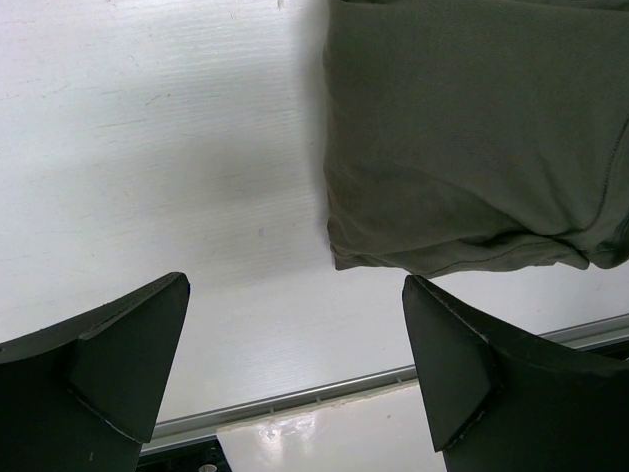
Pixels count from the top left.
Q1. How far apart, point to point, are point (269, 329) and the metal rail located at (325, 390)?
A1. 5 inches.

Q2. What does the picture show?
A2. A gripper's two dark jaws are over a white surface with a folded dark olive-grey cloth on it and a metal strip along the surface's edge.

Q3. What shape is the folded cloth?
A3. Roughly rectangular

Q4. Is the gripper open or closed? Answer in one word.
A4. Open

